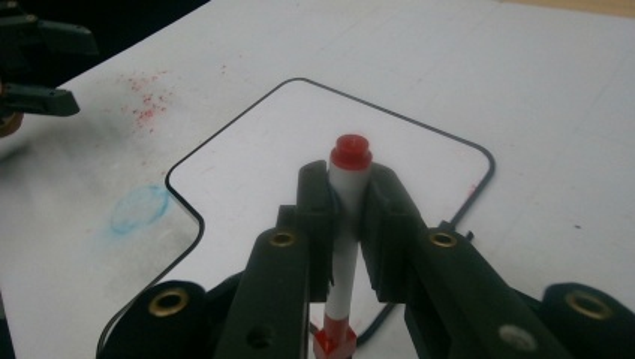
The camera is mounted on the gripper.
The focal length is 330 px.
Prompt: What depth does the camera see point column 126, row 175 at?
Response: Point column 126, row 175 sits about 28.3 cm away.

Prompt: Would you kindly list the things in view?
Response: Marker, black gripper fingers, white surface, dark outline, blue and red marks

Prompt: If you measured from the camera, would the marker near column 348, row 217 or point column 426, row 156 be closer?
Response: The marker near column 348, row 217 is the nearer one.

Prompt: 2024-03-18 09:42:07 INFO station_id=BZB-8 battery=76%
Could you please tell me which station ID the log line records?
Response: The log line records the station ID as BZB-8.

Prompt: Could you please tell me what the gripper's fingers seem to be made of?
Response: They seem to be made of black plastic with brass-coloured metal inserts.

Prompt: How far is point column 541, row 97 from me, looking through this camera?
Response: 24.2 cm.

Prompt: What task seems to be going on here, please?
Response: Gripping or picking up a marker

